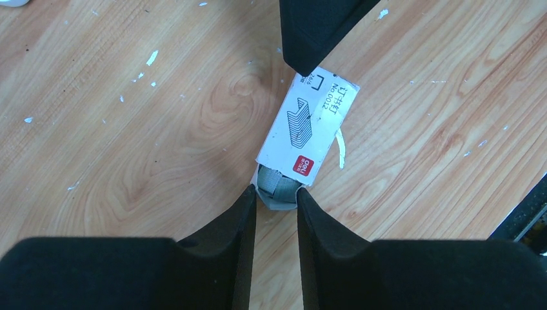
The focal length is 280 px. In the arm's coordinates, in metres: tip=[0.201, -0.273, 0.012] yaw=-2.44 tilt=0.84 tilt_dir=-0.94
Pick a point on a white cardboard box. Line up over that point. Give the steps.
White cardboard box: pixel (322, 95)
Going straight down, the gripper lands at: (277, 192)
Error right in the picture ≈ 0.019 m
Error up in the picture ≈ 0.049 m
Picture right, in the arm's axes = (cos(yaw), sin(yaw)) = (cos(-2.44), sin(-2.44)) = (-0.764, -0.645)
Picture up, in the arm's axes = (-sin(yaw), cos(yaw)) = (0.645, -0.764)
Move = error right · picture right + error up · picture up = 0.019 · (-0.764, -0.645) + 0.049 · (0.645, -0.764) = (0.017, -0.050) m
New position = tip + move = (0.201, -0.273) + (0.017, -0.050) = (0.218, -0.323) m
Length of the move = √(0.017² + (-0.050)²) = 0.053 m
Lined up to begin with (within 0.02 m)? 0.053 ≥ 0.02, so no
